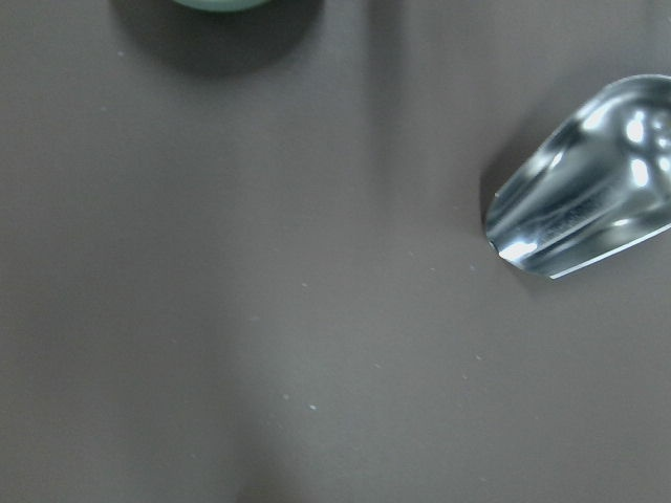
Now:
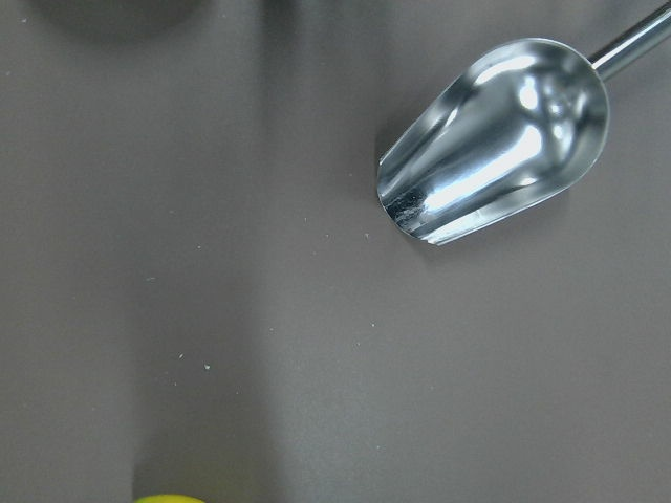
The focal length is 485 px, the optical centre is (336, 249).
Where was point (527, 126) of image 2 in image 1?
[634, 159]
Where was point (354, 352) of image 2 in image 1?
[460, 386]
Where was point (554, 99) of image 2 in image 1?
[662, 133]
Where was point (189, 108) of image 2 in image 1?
[293, 143]
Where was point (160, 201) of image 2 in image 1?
[265, 239]
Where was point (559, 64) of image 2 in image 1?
[668, 98]
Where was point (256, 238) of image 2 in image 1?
[362, 274]
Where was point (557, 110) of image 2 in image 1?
[664, 144]
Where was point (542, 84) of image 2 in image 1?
[651, 118]
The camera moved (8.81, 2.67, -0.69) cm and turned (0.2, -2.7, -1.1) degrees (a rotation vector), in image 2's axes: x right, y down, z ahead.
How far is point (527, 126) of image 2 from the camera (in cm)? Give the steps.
Same point in image 1: (634, 159)
Lens distortion: small
Corrected for the turn = (634, 159) rotated by (-0.2, 2.7, 1.1) degrees = (668, 164)
Shift in x = 668 - 527 = 141 px
Pixels from centre = 668 - 336 = 332 px
Depth = (focal length * move right - pixels from centre * move ahead) / shift = (485 * 8.81 - 332 * (-0.69)) / 141 = (4272.85 - (-229.08)) / 141 = 4501.93 / 141 = 31.9 cm
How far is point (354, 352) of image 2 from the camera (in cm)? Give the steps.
Same point in image 1: (460, 386)
Lens distortion: small
Corrected for the turn = (460, 386) rotated by (-0.2, 2.7, 1.1) degrees = (482, 392)
Shift in x = 482 - 354 = 128 px
Pixels from centre = 482 - 336 = 146 px
Depth = (focal length * move right - pixels from centre * move ahead) / shift = (485 * 8.81 - 146 * (-0.69)) / 128 = (4272.85 - (-100.74)) / 128 = 4373.59 / 128 = 34.2 cm
